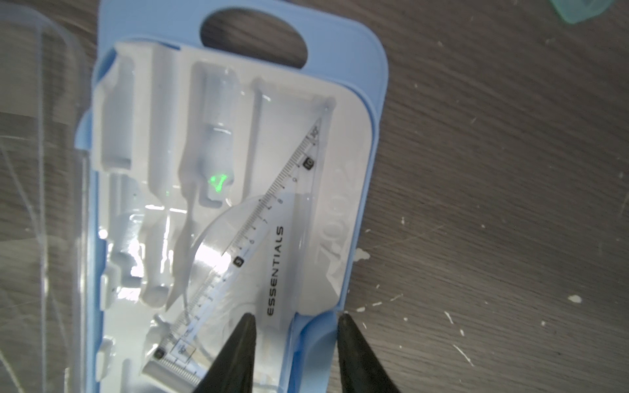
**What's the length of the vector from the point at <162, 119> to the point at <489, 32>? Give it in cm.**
About 13.9 centimeters.

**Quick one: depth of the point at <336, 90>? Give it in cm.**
Its depth is about 7.8 centimeters.

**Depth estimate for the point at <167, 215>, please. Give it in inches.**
The depth is 3.2 inches.

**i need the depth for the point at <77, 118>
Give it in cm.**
The point at <77, 118> sits about 8.8 centimeters away.

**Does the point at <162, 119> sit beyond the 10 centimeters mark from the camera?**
No

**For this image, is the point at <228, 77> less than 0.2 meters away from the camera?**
Yes

